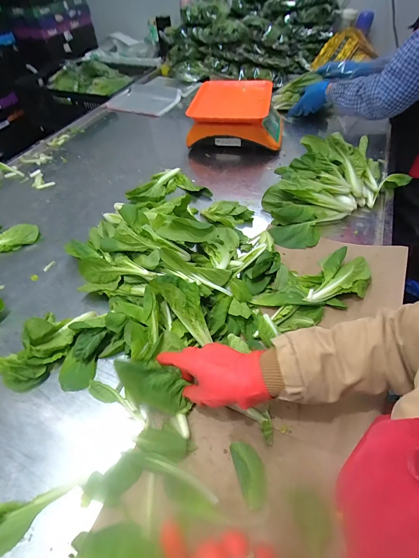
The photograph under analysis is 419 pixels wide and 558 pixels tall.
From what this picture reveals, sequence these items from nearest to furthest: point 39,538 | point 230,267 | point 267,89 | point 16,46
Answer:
point 39,538
point 230,267
point 267,89
point 16,46

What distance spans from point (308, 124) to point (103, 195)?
785 millimetres

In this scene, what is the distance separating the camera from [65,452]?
407 mm

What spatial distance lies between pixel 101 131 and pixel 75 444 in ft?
3.125

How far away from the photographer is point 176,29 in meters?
1.109

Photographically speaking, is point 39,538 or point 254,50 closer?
point 39,538

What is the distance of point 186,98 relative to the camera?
118.0cm

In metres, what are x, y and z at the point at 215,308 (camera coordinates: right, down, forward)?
(0.011, 0.052, 0.509)

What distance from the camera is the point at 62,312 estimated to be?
55.8 centimetres

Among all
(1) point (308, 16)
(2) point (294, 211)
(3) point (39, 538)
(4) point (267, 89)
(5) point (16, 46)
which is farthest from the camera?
(5) point (16, 46)

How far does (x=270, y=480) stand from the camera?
1.220 feet

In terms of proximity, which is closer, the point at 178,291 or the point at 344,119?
the point at 178,291

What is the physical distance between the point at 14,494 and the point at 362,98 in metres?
1.091

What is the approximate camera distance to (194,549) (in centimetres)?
32.4

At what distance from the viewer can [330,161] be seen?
683 mm

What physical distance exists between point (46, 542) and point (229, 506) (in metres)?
0.223

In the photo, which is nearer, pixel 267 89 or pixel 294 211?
pixel 294 211

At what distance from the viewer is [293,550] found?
1.066 feet

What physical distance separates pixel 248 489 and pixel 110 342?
0.997 ft

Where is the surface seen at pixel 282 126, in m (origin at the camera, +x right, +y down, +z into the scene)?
(0.269, -0.563, 1.068)

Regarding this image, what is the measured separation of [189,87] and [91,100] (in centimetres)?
41.3

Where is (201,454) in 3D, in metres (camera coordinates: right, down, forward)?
(-0.011, 0.240, 0.396)

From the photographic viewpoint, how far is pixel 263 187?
31.06 inches
